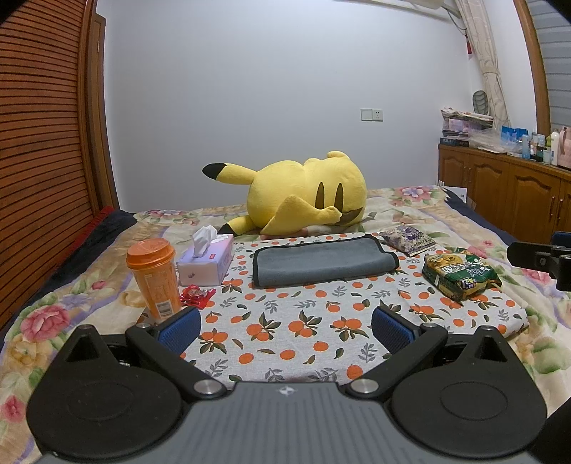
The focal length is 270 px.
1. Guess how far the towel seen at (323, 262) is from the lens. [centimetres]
About 57.0 cm
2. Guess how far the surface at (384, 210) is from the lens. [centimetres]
About 98.6 cm
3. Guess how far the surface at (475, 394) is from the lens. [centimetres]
About 4.6 cm
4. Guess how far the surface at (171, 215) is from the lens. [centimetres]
About 103.0 cm
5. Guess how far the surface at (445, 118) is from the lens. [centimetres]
About 166.3 cm
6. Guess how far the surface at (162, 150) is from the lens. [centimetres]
About 168.7 cm
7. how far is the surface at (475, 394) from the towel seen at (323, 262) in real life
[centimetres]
About 52.4 cm
